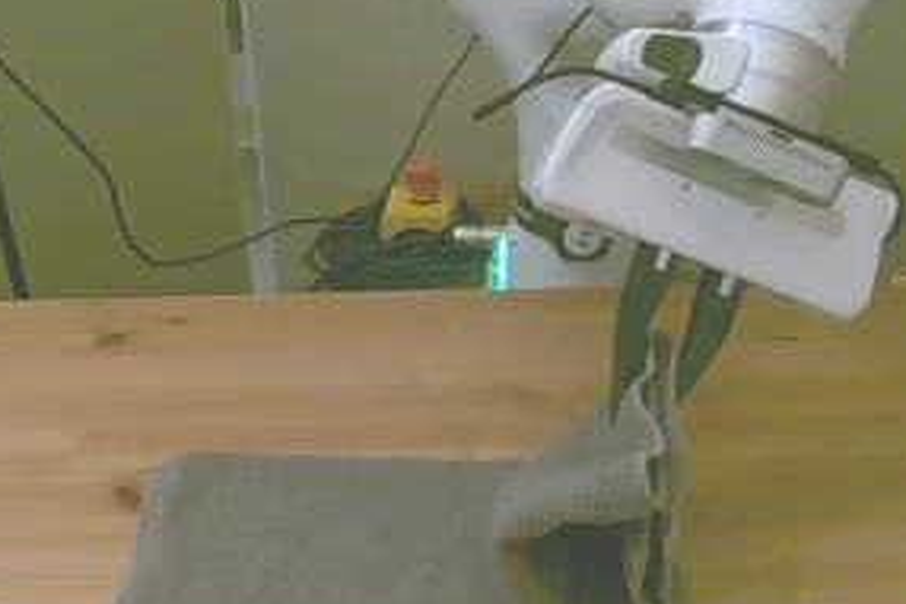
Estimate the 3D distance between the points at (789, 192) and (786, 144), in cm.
2.7
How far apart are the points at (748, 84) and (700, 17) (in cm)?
6.1
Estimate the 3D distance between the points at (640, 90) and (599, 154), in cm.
3.9
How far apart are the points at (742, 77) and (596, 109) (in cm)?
7.8
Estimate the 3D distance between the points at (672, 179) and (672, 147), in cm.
1.8
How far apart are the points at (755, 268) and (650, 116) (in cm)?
10.2
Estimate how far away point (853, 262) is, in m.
0.692
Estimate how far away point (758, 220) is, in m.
0.685
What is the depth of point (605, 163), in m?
0.674
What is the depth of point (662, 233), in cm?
67.9
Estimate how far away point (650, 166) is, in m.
0.677
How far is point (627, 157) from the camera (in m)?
0.676
